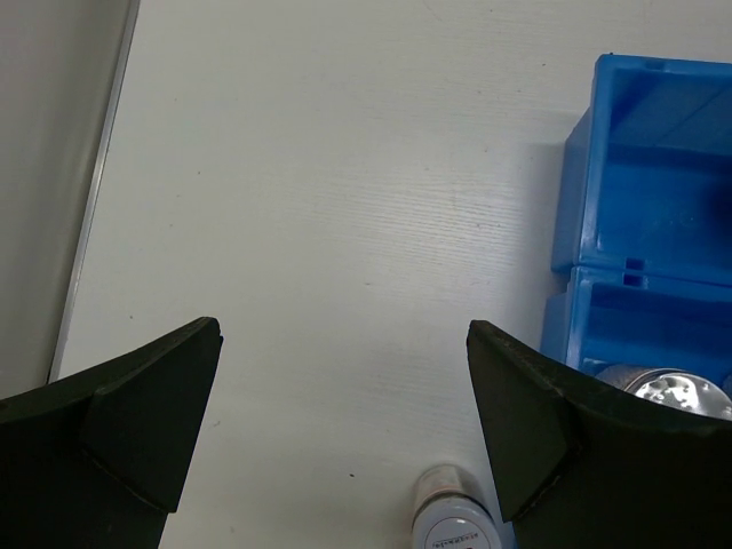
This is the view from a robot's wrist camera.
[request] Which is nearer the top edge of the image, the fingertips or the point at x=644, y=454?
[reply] the fingertips
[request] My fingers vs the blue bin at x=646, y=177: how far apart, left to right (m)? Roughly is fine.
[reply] 0.27 m to the right
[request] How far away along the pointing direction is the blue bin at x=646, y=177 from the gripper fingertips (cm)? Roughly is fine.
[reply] 25 cm
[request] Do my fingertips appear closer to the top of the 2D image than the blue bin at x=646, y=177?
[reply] no
